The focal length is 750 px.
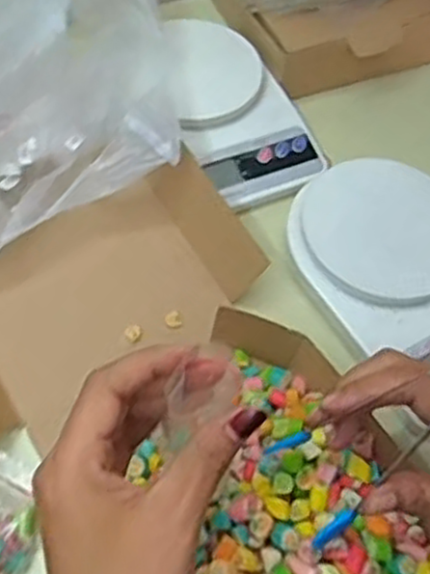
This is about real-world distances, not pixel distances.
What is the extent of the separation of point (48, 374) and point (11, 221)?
0.100 m

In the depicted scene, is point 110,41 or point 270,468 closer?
point 270,468

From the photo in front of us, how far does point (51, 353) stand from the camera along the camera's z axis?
1.584 ft

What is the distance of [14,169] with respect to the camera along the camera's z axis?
49.7 cm

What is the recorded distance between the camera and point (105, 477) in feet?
1.001

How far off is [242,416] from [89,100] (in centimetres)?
28.9

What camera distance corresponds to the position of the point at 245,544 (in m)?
0.406

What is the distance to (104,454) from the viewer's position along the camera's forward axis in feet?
1.016

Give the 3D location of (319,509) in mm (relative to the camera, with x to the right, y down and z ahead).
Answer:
(54, 115, 414)

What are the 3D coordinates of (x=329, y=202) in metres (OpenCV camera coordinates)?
(0.078, -0.060, 0.514)

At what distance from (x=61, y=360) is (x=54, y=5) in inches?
8.90

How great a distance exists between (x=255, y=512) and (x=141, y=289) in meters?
0.162

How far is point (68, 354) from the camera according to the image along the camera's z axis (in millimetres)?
484

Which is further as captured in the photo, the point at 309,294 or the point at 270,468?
the point at 309,294

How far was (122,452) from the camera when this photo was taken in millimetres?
364

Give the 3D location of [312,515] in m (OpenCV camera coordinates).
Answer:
(0.050, 0.116, 0.409)

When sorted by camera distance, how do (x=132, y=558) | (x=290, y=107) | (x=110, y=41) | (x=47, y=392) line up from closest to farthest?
1. (x=132, y=558)
2. (x=47, y=392)
3. (x=110, y=41)
4. (x=290, y=107)

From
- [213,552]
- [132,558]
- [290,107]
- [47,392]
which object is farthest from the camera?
[290,107]

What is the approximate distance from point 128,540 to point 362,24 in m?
0.434

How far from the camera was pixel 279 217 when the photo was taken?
0.553 meters

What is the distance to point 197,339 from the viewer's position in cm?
49.5

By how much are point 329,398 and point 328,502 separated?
0.073m
